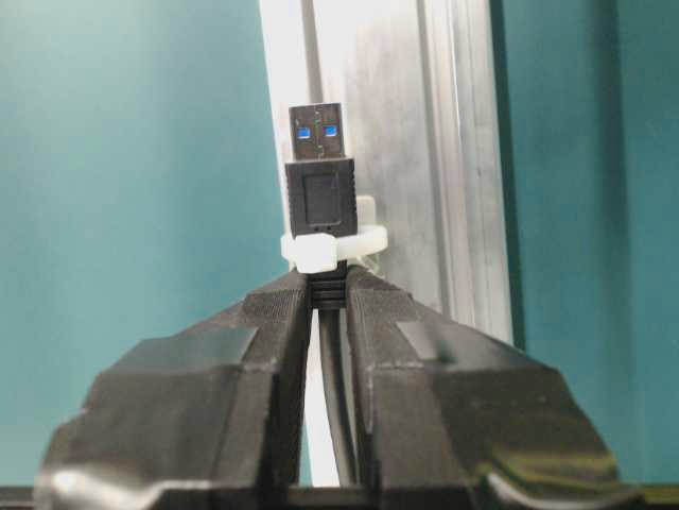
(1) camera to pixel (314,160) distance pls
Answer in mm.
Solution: Roughly 154 millimeters
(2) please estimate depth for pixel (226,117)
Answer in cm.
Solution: Roughly 20.8 centimeters
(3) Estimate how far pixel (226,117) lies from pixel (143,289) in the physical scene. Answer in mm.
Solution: Roughly 59 millimeters
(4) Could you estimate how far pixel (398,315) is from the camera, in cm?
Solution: Roughly 11.5 centimeters
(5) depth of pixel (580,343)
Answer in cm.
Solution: Roughly 21.4 centimeters
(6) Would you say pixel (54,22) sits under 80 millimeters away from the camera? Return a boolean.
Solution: False
